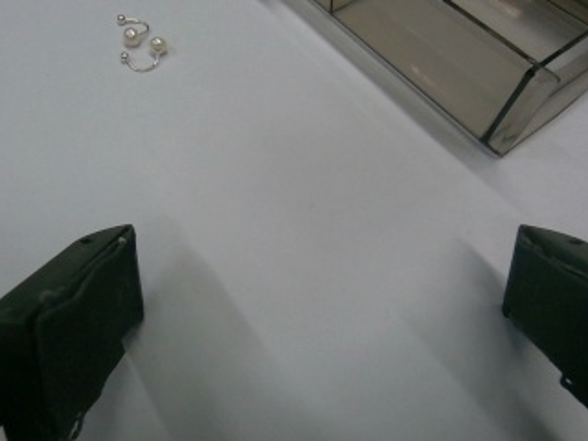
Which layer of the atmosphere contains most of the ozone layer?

The stratosphere.

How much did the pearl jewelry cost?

Can't tell from the photo.

How far does the camera sit from the surface at (210,384) in cm? A rough figure will do. Number only.

9

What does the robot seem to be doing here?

It may be about to pick up the small pearl jewelry and put it in the clear container.

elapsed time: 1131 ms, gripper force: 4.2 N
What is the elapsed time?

The elapsed time is 1131 ms.

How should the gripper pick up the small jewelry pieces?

Pinch them gently one at a time so the thin metal doesn't bend.

